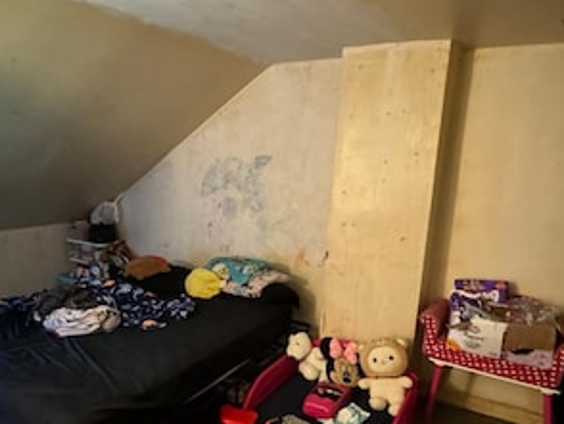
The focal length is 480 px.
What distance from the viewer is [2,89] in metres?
2.45

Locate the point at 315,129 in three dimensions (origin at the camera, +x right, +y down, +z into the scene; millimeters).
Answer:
(189, -539, 3438)

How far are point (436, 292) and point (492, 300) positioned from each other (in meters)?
0.35

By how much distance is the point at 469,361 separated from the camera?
260 cm

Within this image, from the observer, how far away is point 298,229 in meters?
3.57

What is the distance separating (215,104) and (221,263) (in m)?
1.21

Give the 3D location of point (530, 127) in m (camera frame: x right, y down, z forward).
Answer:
(1.30, -0.43, 2.92)

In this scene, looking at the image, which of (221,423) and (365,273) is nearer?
(221,423)

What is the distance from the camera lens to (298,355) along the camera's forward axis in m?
2.88

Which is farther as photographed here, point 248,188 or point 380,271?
point 248,188

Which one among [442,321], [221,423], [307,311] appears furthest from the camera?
[307,311]

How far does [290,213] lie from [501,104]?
4.69ft

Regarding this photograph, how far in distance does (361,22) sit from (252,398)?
6.31 feet

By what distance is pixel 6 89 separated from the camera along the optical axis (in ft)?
8.09

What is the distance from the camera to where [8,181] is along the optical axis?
323cm

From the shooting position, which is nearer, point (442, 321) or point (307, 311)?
point (442, 321)

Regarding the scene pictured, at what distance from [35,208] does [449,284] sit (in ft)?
10.4

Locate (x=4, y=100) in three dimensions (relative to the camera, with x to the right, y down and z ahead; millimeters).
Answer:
(-1558, -613, 2537)

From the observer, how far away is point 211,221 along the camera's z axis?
3895 millimetres

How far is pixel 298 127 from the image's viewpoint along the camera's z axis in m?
3.50

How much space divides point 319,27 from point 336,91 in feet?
2.69

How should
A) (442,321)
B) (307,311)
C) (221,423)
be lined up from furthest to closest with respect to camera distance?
(307,311), (442,321), (221,423)

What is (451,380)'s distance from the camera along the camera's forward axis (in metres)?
3.16
